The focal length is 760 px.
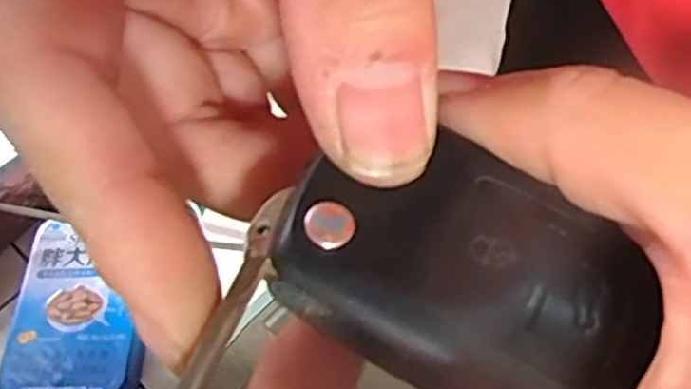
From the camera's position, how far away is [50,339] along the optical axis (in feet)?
1.218

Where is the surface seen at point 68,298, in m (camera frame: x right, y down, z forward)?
(-0.139, 0.052, 0.384)

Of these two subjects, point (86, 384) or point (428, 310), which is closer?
point (428, 310)

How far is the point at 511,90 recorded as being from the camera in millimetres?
102

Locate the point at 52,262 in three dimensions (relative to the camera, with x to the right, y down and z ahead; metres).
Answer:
(-0.152, 0.035, 0.397)

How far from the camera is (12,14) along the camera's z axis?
3.57 inches

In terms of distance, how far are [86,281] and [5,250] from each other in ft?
0.236

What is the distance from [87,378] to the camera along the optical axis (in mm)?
360

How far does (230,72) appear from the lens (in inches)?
5.31

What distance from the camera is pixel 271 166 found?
0.114 metres

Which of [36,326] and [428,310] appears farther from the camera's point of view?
[36,326]

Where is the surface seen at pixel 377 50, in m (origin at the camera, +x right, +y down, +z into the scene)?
(0.004, -0.018, 0.094)

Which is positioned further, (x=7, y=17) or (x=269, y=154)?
(x=269, y=154)

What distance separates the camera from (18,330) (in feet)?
1.233

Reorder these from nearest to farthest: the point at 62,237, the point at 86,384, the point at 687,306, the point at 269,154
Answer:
the point at 687,306
the point at 269,154
the point at 86,384
the point at 62,237

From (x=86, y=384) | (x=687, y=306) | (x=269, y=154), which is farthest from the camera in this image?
(x=86, y=384)

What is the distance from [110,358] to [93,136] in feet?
0.980

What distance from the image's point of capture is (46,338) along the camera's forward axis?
37.2 cm

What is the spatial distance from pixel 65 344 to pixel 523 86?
324 mm

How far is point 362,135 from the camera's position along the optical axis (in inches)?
3.73

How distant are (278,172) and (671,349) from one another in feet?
0.196

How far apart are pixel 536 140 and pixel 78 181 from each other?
57 millimetres
